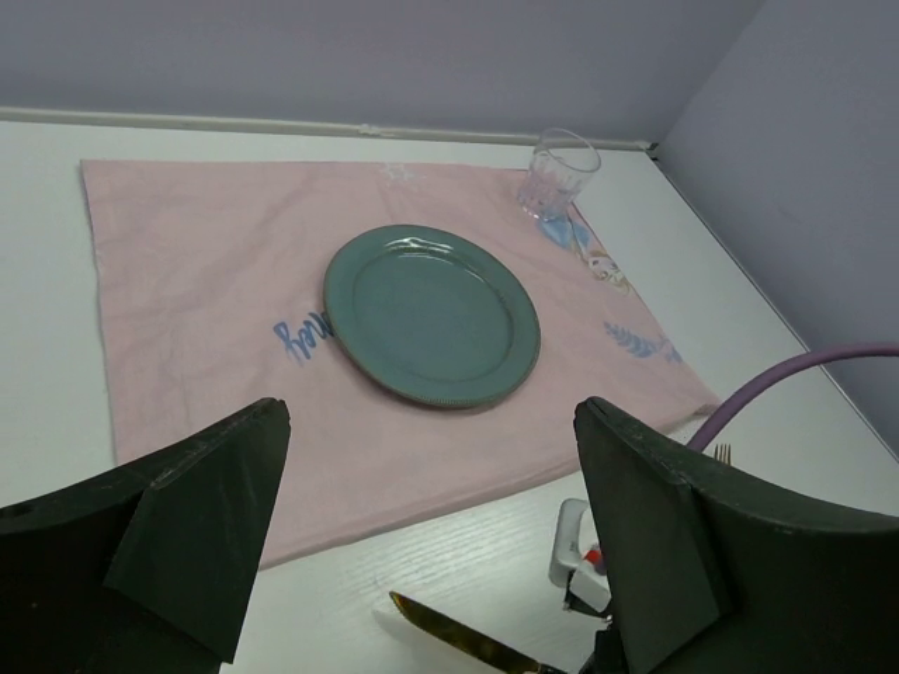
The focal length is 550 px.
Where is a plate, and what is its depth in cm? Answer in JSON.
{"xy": [429, 312], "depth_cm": 54.0}
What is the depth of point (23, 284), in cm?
42.3
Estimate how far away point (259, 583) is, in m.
0.364
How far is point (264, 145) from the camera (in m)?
0.615
